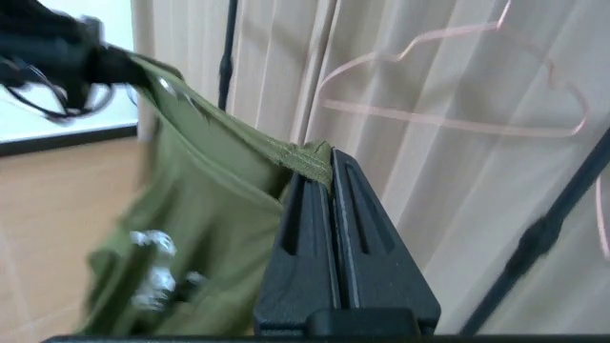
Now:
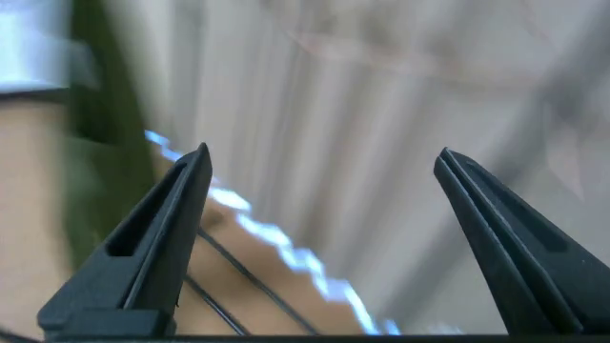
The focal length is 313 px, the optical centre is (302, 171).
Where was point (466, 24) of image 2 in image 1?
[491, 78]
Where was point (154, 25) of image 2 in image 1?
[193, 79]
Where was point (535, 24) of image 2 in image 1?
[562, 78]
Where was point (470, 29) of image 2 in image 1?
[495, 82]
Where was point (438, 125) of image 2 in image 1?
[468, 175]
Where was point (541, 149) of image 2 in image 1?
[582, 201]
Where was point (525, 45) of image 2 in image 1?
[554, 98]
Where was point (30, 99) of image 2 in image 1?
[79, 144]
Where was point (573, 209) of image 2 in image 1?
out of view
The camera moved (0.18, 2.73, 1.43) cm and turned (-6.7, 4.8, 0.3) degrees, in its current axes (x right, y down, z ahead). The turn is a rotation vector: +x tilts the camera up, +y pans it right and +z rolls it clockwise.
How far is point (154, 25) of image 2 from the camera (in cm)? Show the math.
In image 1: (193, 79)
Lens distortion: small
Corrected for the turn = (193, 79) rotated by (6.7, -4.8, -0.3) degrees = (156, 34)
Parallax in y = 34 − 25 = 9 px, too small to triangulate
Depth ≈ 102.5 cm
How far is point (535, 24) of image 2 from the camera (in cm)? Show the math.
In image 1: (562, 78)
Lens distortion: small
Corrected for the turn = (562, 78) rotated by (6.7, -4.8, -0.3) degrees = (529, 43)
Parallax in y = 43 − 24 = 19 px
Pixels from centre = 43 − 171 = -128 px
Depth = (focal length × move down − pixels from centre × move ahead) ÷ parallax = (313 × 2.73 − (-128) × 1.43) ÷ 19 = (854.49 − (-183.04)) ÷ 19 = 1037.53 ÷ 19 = 54.6 cm
